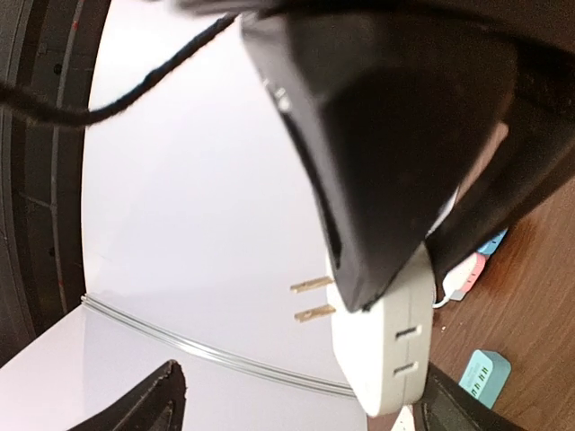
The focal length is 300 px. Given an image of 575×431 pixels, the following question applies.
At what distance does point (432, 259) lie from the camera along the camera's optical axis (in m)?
0.076

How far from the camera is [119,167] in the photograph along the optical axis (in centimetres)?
70.0

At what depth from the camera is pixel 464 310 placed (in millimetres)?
419

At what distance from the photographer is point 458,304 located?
44.3 cm

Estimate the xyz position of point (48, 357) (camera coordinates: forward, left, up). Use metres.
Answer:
(0.583, 0.676, -0.365)

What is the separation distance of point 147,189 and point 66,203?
1877 millimetres

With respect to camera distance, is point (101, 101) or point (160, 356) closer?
point (101, 101)

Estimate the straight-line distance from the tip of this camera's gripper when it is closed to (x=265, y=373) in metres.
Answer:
0.798

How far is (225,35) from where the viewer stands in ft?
1.867

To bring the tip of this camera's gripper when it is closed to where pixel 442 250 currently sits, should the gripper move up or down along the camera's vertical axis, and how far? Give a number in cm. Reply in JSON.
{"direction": "up", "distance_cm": 4.6}

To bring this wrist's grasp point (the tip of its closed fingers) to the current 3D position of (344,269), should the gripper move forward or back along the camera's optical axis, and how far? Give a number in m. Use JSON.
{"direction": "back", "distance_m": 0.024}

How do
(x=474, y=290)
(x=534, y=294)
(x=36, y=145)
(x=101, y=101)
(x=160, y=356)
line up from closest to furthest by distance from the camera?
(x=534, y=294), (x=474, y=290), (x=101, y=101), (x=160, y=356), (x=36, y=145)

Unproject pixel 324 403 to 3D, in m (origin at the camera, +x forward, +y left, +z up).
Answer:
(0.740, -0.081, -0.498)

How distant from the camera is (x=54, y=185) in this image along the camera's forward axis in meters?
1.829

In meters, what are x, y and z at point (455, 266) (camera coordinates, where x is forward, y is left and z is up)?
(0.070, -0.041, -0.011)

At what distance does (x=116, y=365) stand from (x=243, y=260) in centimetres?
46.9

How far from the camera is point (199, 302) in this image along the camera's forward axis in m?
0.781

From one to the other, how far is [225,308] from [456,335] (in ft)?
1.871

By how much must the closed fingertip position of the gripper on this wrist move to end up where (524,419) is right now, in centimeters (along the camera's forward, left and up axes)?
(11.6, -23.9, -15.2)

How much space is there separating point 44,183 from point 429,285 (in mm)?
2714

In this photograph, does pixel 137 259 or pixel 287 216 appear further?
pixel 137 259

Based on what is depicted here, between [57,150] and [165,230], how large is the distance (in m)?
1.888

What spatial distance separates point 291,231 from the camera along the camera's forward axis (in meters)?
0.680

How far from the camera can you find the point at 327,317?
0.730m

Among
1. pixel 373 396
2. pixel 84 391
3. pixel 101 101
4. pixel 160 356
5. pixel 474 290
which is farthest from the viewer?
pixel 160 356

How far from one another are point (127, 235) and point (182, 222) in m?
0.197

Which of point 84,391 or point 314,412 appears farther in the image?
point 314,412
